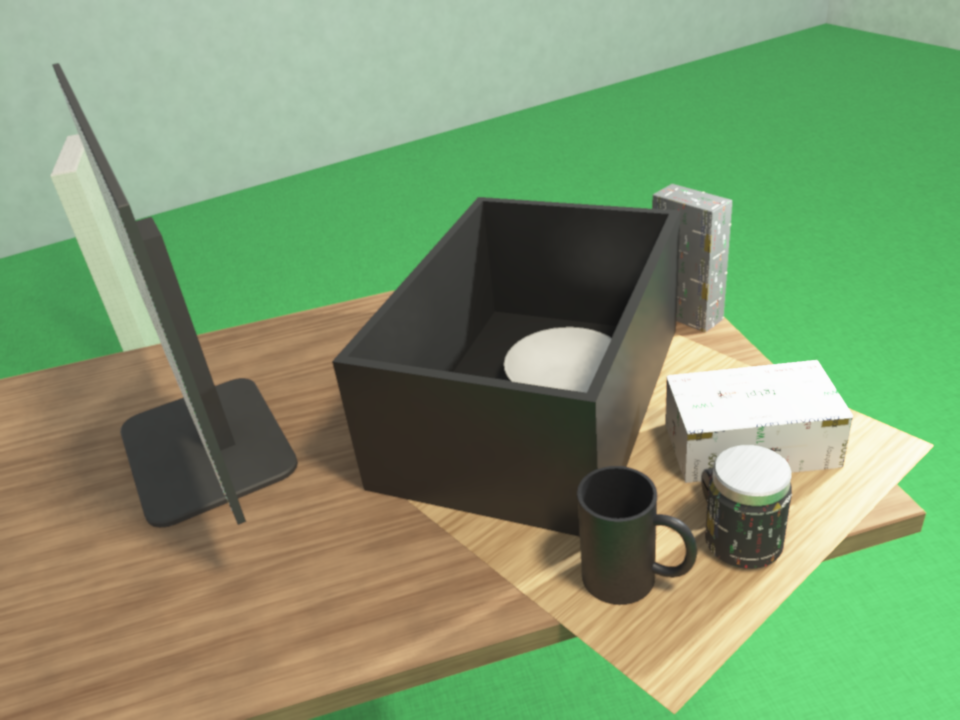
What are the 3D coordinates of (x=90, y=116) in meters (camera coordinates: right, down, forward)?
(-1.474, -0.921, 3.161)

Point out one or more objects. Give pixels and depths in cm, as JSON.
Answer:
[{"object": "box", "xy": [699, 253], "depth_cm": 102.3}, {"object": "bowl", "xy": [557, 358], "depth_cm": 104.6}]

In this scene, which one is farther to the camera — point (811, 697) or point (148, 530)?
point (811, 697)

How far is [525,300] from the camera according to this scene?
113.6 cm

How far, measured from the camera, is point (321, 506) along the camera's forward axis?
88.6 centimetres

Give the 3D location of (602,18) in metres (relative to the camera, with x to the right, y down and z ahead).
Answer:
(0.591, -1.646, 4.028)

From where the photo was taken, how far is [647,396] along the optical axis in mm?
949

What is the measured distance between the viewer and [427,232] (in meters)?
3.040

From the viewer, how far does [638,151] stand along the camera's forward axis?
346.5 centimetres

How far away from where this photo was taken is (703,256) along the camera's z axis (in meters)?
1.020

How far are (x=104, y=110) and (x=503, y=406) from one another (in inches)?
117.77

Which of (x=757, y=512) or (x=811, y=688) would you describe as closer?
(x=757, y=512)

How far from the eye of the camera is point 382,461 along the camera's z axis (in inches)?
33.81

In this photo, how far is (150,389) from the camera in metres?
1.101

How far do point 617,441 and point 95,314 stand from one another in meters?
2.435

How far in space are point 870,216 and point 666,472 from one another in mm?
2297

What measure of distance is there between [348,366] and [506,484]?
190 mm

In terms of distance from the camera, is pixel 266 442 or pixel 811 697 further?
pixel 811 697
